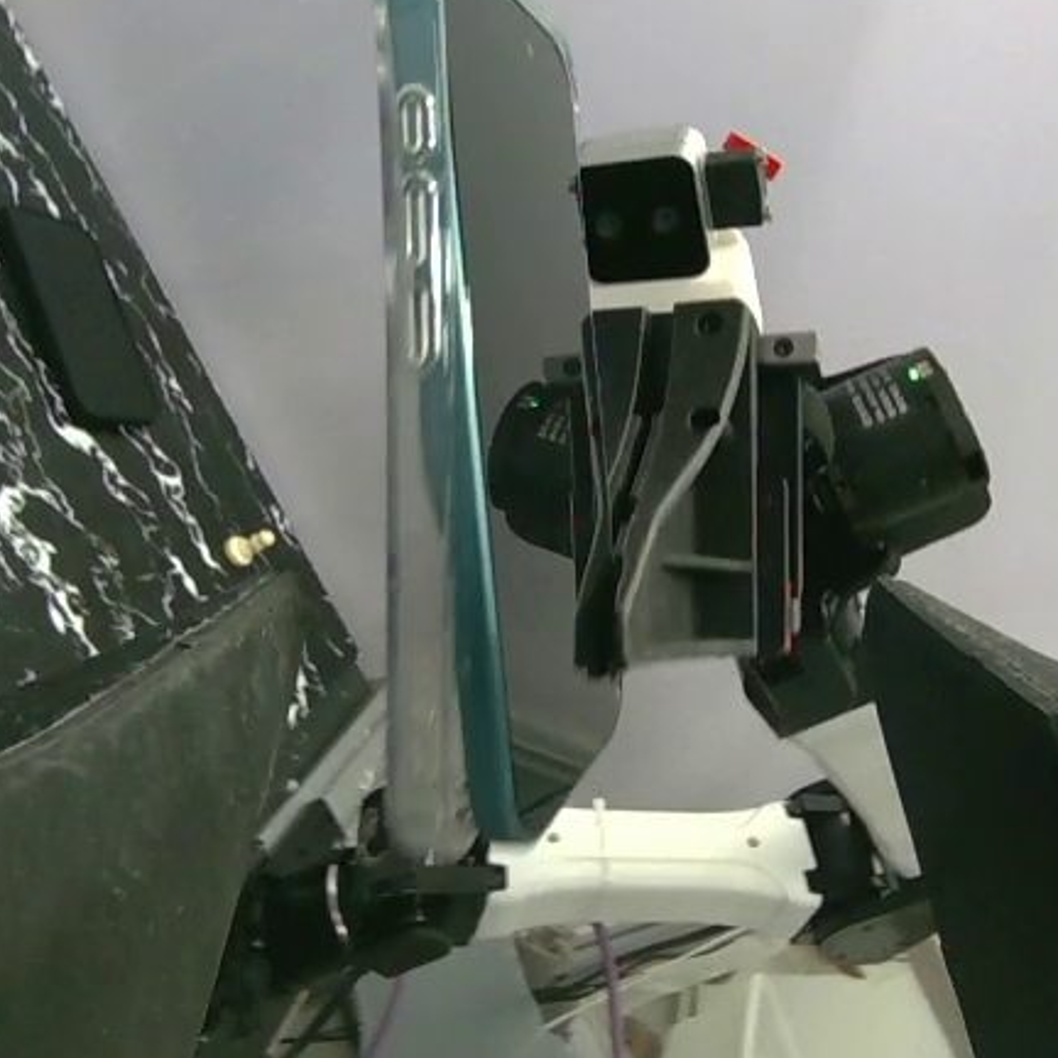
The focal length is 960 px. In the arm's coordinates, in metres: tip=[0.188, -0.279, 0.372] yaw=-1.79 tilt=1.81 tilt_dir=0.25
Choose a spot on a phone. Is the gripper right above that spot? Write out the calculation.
Phone: pixel (500, 726)
Spot straight below the gripper: (481, 648)
Offset right in the image: about 0.012 m
Offset up in the image: about -0.004 m
Image right, in the arm's axes = (cos(yaw), sin(yaw)) = (cos(-1.79), sin(-1.79)) = (-0.217, -0.976)
Image up, in the arm's axes = (-sin(yaw), cos(yaw)) = (0.976, -0.217)
Move = offset right * image right + offset up * image up = 0.012 * (-0.217, -0.976) + (-0.004) * (0.976, -0.217) = (-0.007, -0.011) m
New position = tip + move = (0.188, -0.279) + (-0.007, -0.011) = (0.181, -0.290) m
Distance to move = sqrt((-0.007)^2 + (-0.011)^2) = 0.013 m
Lined up (within 0.02 m)? 0.013 < 0.02, so yes
